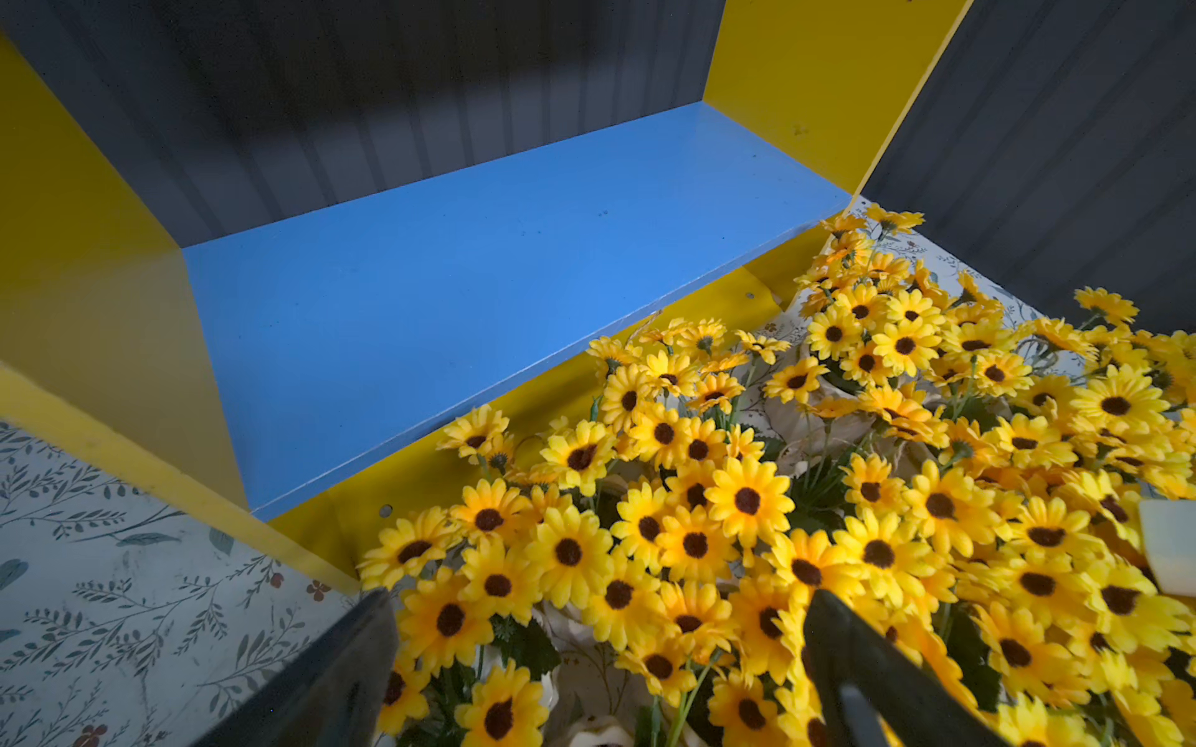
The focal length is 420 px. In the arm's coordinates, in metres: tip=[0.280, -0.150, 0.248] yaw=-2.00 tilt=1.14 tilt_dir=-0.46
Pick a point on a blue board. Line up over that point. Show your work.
Blue board: at (388, 307)
Spot straight below the gripper: (571, 688)
Offset right in the image ≈ -0.125 m
Offset up in the image ≈ 0.174 m
Image right, in the arm's axes = (cos(yaw), sin(yaw)) = (cos(-2.00), sin(-2.00)) = (-0.416, -0.909)
Image up, in the arm's axes = (-sin(yaw), cos(yaw)) = (0.909, -0.416)
Move = offset right × image right + offset up × image up = -0.125 × (-0.416, -0.909) + 0.174 × (0.909, -0.416) = (0.210, 0.041) m
New position = tip + move = (0.280, -0.150) + (0.210, 0.041) = (0.490, -0.109) m
Distance to move = √(0.210² + 0.041²) = 0.214 m
Lined up before the move (within 0.02 m)? 0.214 ≥ 0.02, so no
